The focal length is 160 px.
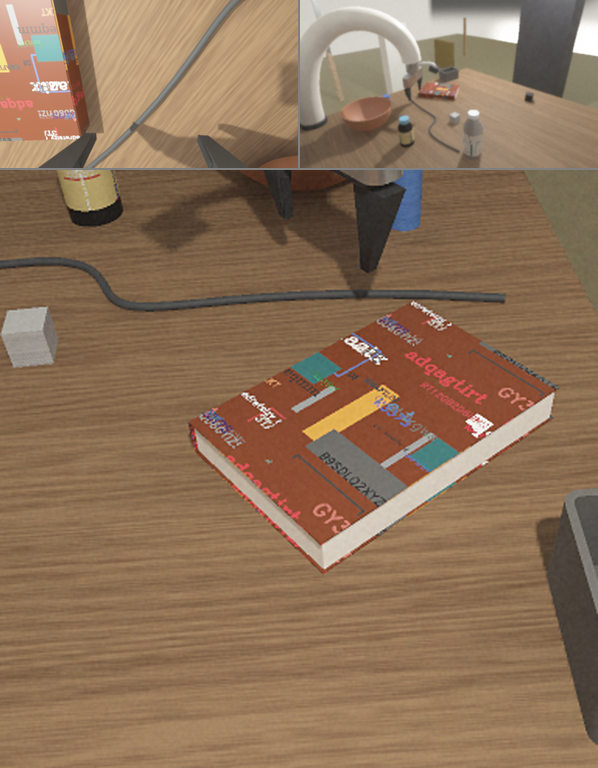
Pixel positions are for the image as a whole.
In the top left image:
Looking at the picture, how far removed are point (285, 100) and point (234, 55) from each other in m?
0.083

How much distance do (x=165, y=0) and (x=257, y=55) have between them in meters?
0.107

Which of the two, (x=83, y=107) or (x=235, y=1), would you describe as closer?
(x=235, y=1)

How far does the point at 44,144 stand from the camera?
0.204 m

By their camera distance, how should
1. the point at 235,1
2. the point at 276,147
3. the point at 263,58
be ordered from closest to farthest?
the point at 235,1
the point at 263,58
the point at 276,147

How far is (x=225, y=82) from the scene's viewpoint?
17.3 cm

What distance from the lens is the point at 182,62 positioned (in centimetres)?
16.7

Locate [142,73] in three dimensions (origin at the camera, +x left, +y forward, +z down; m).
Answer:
(0.007, 0.171, -0.012)

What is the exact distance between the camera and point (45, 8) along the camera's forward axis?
128 mm

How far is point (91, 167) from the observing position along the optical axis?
0.679 ft

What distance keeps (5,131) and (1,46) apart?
90 mm

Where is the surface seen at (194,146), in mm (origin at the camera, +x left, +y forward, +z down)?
(-58, 202, 79)

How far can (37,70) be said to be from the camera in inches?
5.72

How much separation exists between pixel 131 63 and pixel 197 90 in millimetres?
78

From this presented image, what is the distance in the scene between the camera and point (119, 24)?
15.5 cm

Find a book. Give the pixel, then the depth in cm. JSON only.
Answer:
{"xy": [39, 73], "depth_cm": 14.6}

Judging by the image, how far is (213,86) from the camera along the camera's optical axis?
17.5 cm

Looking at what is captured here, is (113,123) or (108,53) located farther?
(113,123)
